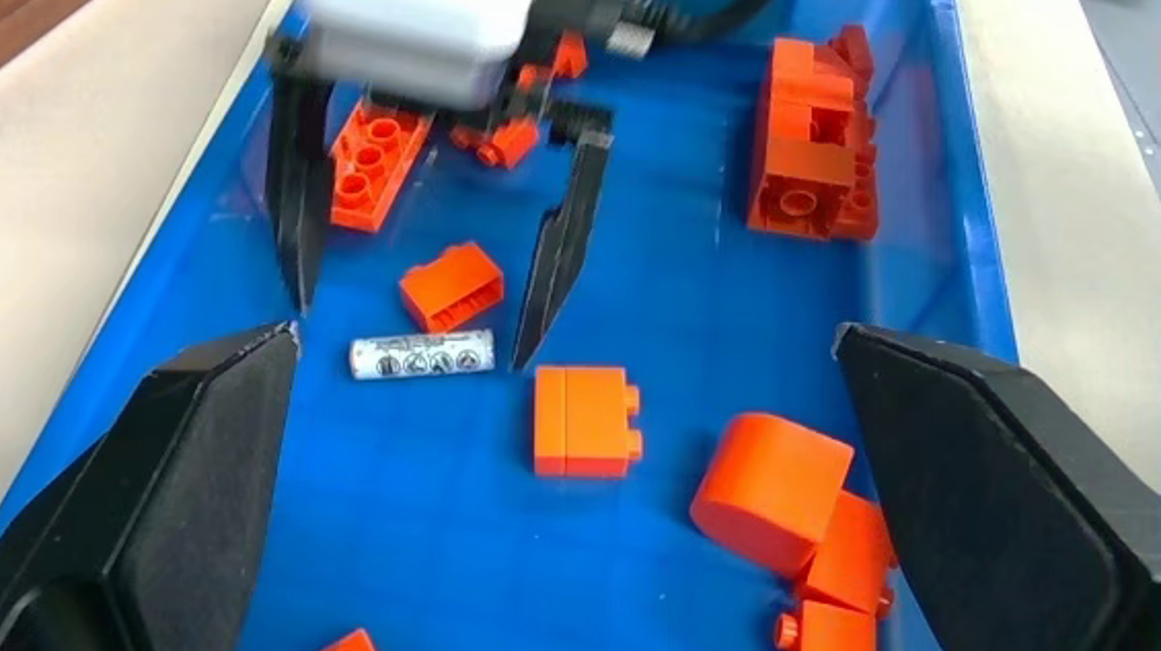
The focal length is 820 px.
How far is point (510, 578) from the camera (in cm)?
21.6
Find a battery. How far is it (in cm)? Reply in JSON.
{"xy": [424, 358], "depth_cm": 24.1}
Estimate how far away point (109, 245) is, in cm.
29.6
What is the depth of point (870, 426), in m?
0.095
